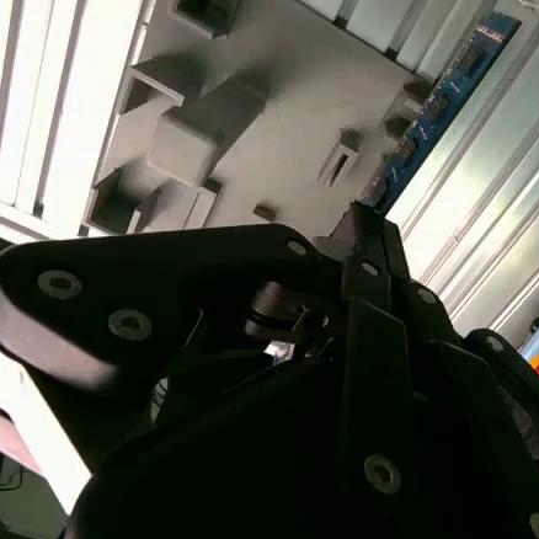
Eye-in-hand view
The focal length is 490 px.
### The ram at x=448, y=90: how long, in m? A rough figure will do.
0.07 metres.

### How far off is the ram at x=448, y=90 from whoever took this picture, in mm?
157 millimetres.

